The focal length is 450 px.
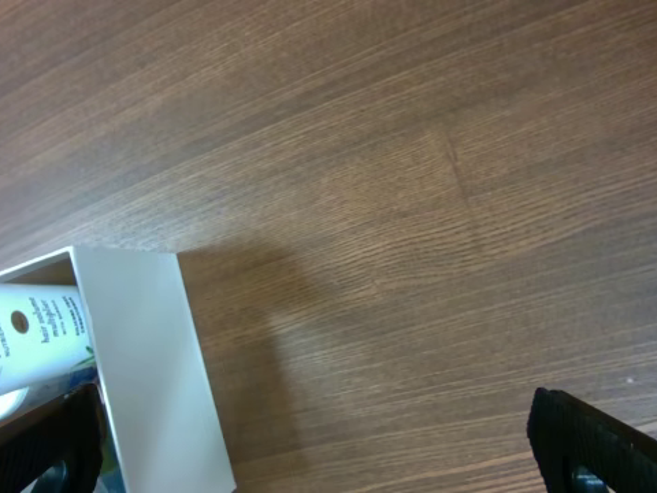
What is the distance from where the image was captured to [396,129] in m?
0.313

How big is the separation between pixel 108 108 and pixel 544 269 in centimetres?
36.4

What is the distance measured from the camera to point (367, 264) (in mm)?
312

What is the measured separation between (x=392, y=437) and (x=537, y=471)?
0.301ft

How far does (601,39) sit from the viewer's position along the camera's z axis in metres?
0.282

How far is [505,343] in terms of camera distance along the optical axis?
286 millimetres

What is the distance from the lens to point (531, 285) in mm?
284

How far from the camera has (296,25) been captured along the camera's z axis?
337mm

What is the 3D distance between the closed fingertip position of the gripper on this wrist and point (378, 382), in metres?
0.222

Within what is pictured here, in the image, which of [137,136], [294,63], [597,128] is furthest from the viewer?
[137,136]

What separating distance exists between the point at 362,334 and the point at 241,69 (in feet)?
0.732

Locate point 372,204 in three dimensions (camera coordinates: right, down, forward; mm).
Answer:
(31, -29, 314)

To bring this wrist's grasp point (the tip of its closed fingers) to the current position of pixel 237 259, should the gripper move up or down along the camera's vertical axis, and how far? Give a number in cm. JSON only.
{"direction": "up", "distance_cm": 2.5}

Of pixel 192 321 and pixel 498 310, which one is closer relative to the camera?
pixel 498 310

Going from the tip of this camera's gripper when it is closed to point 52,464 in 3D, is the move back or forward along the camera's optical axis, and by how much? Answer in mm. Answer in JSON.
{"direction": "back", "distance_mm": 18}

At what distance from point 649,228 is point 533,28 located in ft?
0.489

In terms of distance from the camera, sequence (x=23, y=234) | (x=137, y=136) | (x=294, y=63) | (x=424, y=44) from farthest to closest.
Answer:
(x=23, y=234)
(x=137, y=136)
(x=294, y=63)
(x=424, y=44)

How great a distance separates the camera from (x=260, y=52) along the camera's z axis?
1.125 ft

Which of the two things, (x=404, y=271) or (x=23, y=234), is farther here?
(x=23, y=234)

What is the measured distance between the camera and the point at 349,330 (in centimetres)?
31.3

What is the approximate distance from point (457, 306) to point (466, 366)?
4.0 cm

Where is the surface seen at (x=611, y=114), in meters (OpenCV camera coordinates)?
(0.179, -0.084, 0.278)

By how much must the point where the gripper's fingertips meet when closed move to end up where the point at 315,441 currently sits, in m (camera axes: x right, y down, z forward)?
(-0.009, 0.104, 0.220)

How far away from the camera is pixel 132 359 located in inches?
10.37

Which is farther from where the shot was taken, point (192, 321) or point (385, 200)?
point (192, 321)

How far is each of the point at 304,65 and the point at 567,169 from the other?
198 mm

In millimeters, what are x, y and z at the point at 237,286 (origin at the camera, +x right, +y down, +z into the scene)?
(-69, 31, 337)
